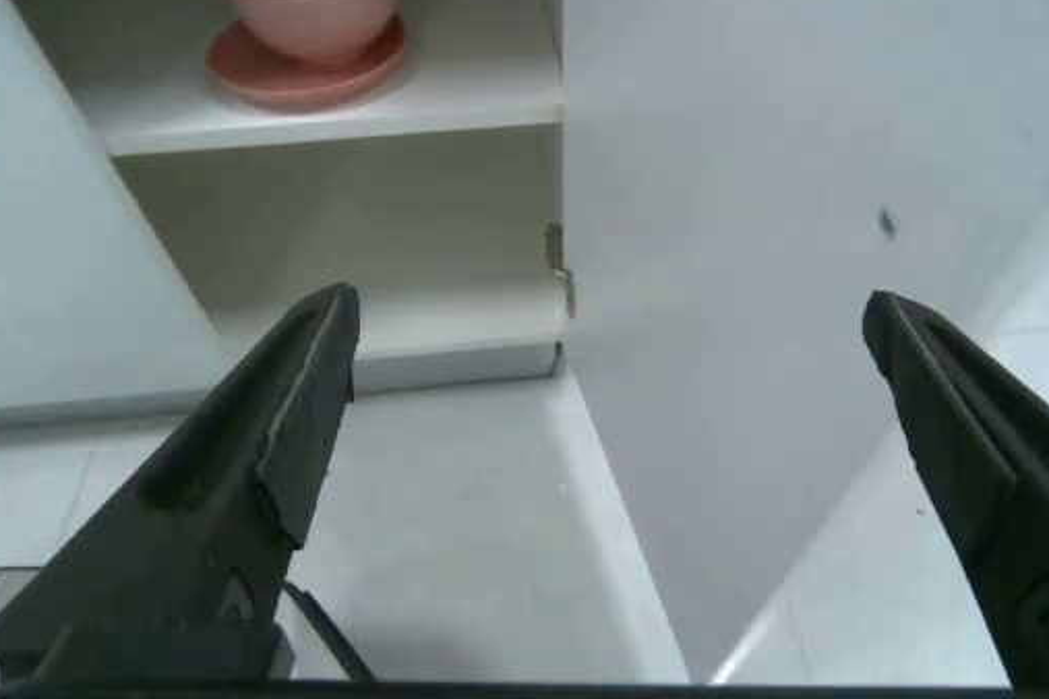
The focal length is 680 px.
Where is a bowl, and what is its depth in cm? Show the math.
Pixel: (317, 27)
Opposite edges: (253, 31), (394, 12)
Size in pixels = sqrt((394 - 253)^2 + (31 - 12)^2) = 142 px
Actual size ≈ 11.7 cm
Distance from the camera = focal length * actual size / size in pixels = 680 * 11.7 / 142 = 56.0 cm
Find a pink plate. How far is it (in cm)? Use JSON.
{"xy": [276, 81], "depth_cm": 55.8}
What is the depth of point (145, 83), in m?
0.583
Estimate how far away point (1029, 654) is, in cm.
8.2
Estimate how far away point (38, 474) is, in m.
0.803
